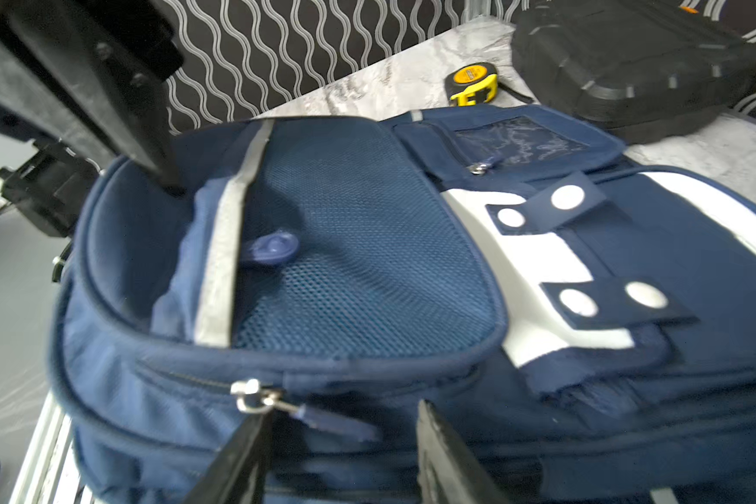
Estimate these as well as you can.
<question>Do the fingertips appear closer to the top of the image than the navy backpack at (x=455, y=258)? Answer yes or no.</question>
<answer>no</answer>
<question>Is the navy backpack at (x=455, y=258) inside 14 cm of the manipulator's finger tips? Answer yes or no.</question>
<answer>yes</answer>
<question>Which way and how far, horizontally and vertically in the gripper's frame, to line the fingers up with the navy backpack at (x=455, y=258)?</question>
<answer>right: 5.0 cm, up: 2.7 cm</answer>
